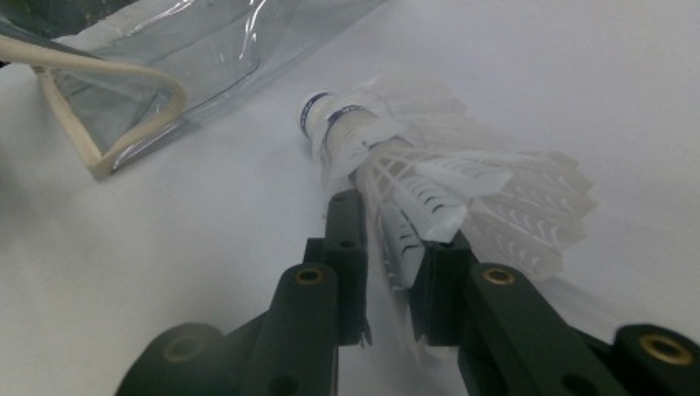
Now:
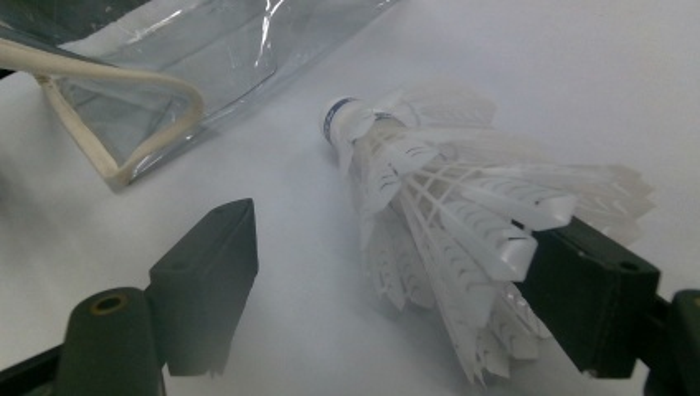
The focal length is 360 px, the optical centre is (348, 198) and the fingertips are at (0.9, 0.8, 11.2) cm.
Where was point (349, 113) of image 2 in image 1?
[323, 106]
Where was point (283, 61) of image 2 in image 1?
[266, 58]
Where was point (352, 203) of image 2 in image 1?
[321, 189]
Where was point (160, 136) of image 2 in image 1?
[144, 127]
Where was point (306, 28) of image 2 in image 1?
[289, 27]
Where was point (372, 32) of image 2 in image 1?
[359, 30]
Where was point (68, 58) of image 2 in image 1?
[60, 52]
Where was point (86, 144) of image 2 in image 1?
[73, 133]
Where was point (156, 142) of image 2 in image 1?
[139, 133]
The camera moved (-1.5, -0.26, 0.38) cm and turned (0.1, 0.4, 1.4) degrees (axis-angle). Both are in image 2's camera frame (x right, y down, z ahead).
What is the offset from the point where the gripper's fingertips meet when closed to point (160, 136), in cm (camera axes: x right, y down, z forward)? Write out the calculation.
In image 1: (144, 127)
Lens distortion: small, but the point shifts too little to triangulate reliably
Estimated depth ≈ 20.3 cm
Right of the camera = (x − centre x) × depth ÷ focal length = (160 − 348) × 20.3 ÷ 360 = -10.6 cm
Down from the camera = (y − centre y) × depth ÷ focal length = (136 − 198) × 20.3 ÷ 360 = -3.5 cm
From the fingertips = (right, down, depth) − fingertips = (-10.6, -3.5, 20.3) − (0.9, 0.8, 11.2) = (-11.5, -4.3, 9.1) cm
Between the fingers? no
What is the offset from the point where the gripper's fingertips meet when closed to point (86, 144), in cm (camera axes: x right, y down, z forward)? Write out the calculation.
In image 1: (73, 133)
Lens distortion: small, but the point shifts too little to triangulate reliably
Estimated depth ≈ 22.1 cm
Right of the camera ≈ -16.3 cm
Down from the camera ≈ -3.4 cm
From the fingertips = (right, down, depth) − fingertips = (-16.3, -3.4, 22.1) − (0.9, 0.8, 11.2) = (-17.2, -4.2, 10.9) cm
Between the fingers? no
